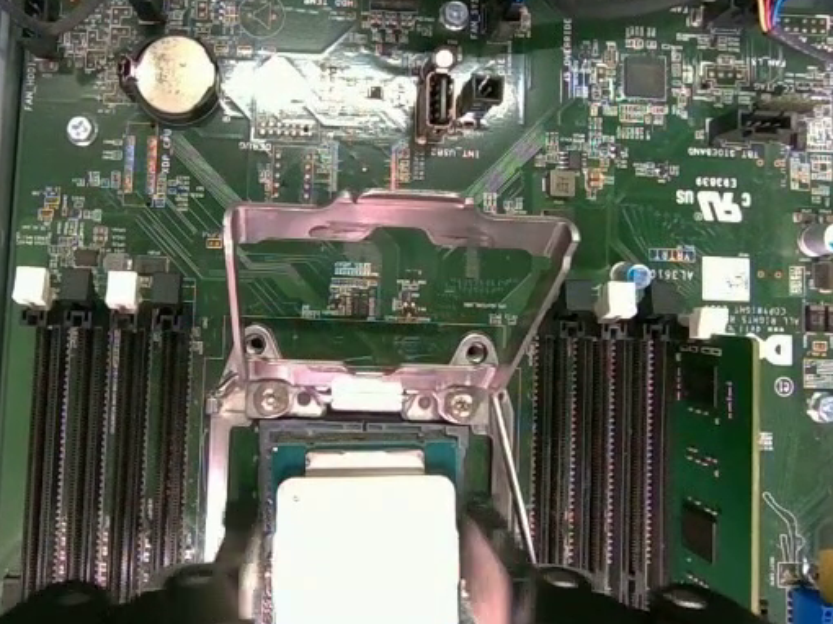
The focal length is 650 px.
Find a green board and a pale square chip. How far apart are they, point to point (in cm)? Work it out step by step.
Green board: at (608, 103), depth ~ 17.1 cm
Pale square chip: at (724, 275), depth ~ 16.9 cm
Gap across the image ~ 5.4 cm
Depth gap = 17.1 - 16.9 = 0.2 cm
Distance = sqrt(gap across the image**2 + depth gap**2) = sqrt(5.4**2 + 0.2**2) = 5.4 cm
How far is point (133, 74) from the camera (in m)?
0.16
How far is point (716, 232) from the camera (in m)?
0.17
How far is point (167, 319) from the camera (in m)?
0.15
